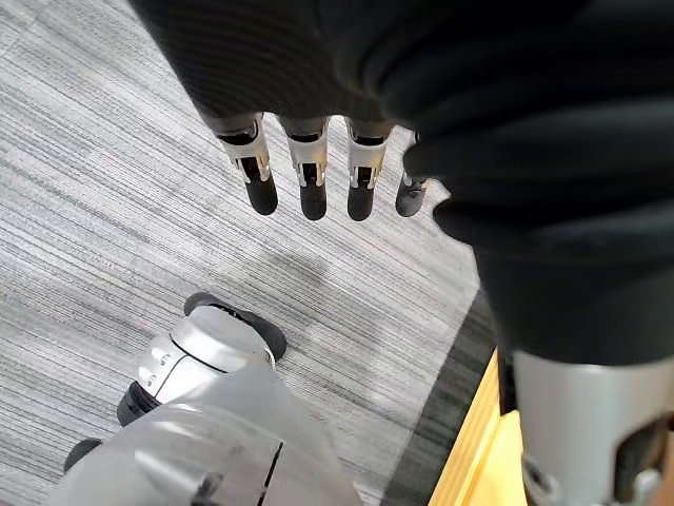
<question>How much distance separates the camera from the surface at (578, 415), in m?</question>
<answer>0.050 metres</answer>
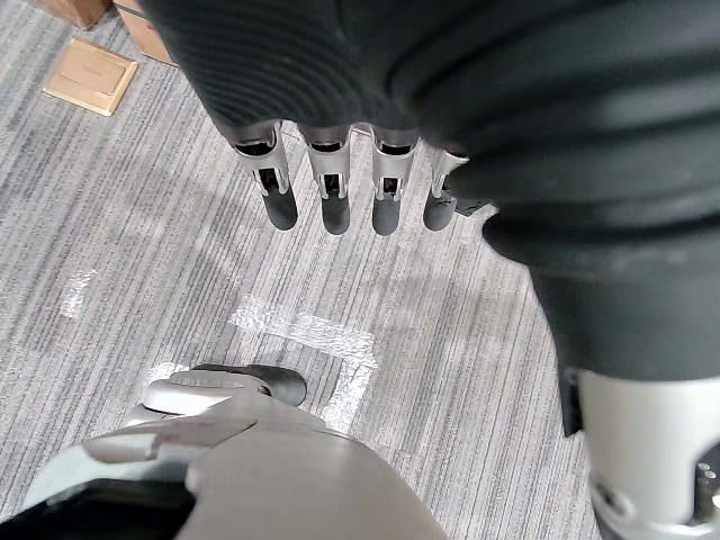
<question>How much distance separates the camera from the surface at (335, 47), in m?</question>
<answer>0.065 metres</answer>
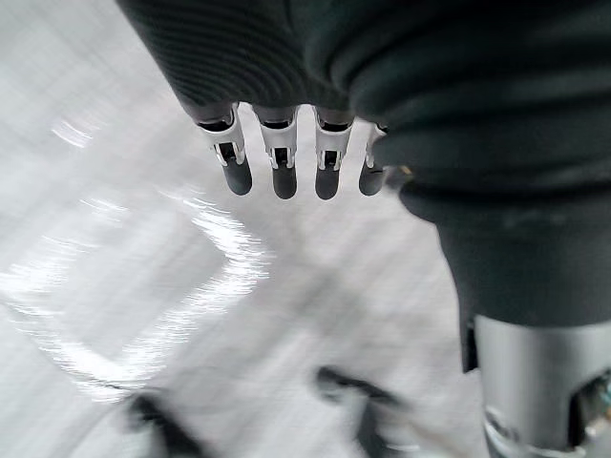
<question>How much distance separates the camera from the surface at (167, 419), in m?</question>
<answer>0.518 metres</answer>
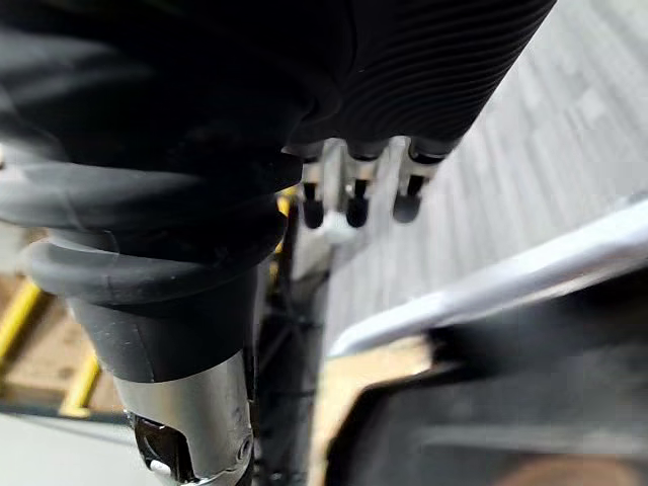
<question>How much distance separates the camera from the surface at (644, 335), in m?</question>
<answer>0.112 metres</answer>
